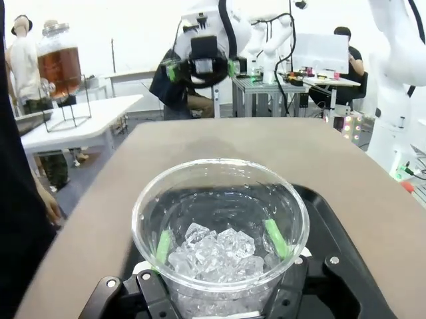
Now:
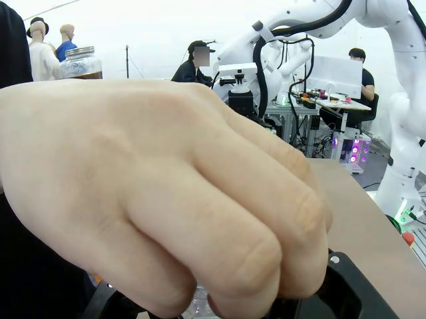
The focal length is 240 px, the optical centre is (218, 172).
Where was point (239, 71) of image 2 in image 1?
[201, 14]
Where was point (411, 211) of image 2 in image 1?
[407, 167]
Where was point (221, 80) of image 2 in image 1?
[184, 27]
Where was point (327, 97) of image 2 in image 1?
[315, 75]
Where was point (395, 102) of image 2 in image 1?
[375, 51]
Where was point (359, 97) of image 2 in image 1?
[347, 72]
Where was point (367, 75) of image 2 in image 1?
[354, 52]
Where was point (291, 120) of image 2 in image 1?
[279, 100]
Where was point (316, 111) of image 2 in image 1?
[304, 89]
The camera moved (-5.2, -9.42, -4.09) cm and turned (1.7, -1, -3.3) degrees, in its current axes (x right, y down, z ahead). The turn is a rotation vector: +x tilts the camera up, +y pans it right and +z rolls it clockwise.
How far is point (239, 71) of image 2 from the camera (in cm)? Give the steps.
Same point in image 1: (201, 14)
Lens distortion: too large to triangulate
Depth by eye ≈ 45.7 cm
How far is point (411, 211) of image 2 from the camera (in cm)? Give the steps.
Same point in image 1: (407, 167)
Lens distortion: too large to triangulate
Depth by eye ≈ 60.5 cm
